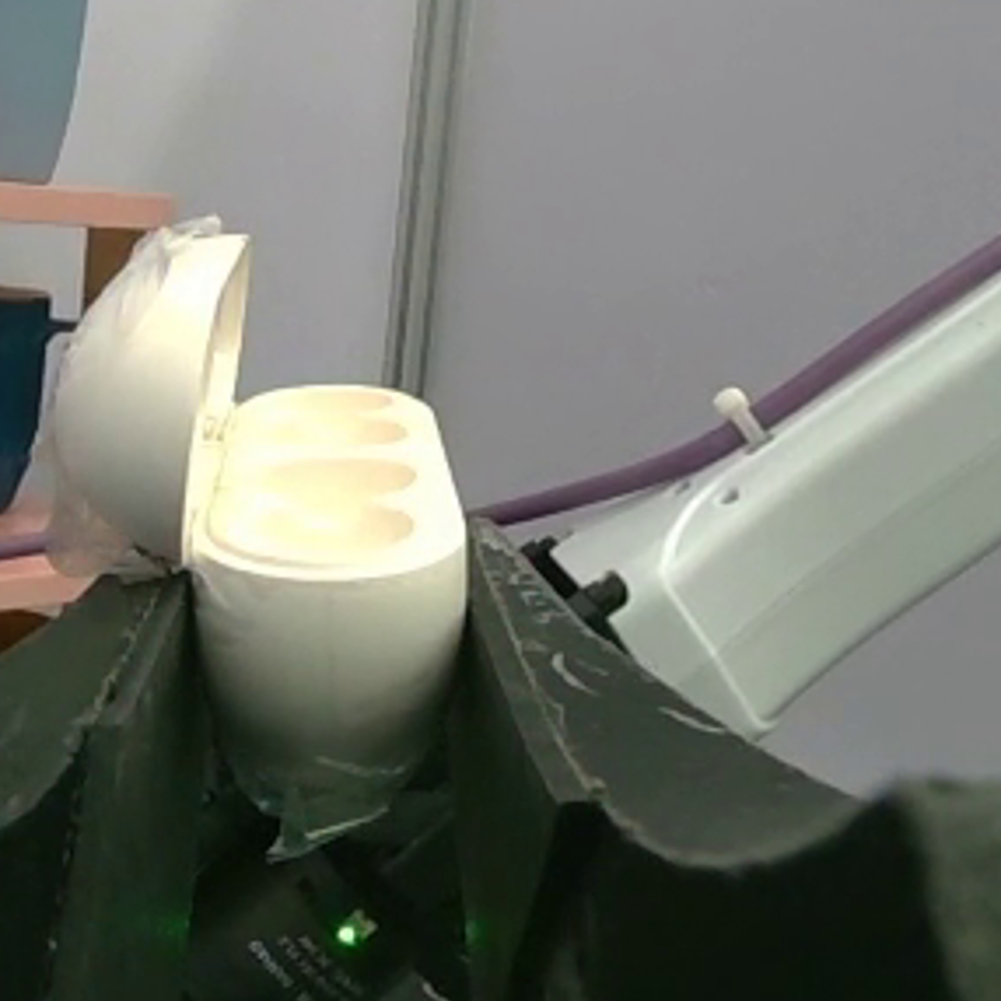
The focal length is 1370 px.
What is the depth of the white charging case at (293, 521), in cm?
12.0
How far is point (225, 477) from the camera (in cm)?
12.1
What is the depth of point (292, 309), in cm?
103.8
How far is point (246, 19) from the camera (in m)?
0.956
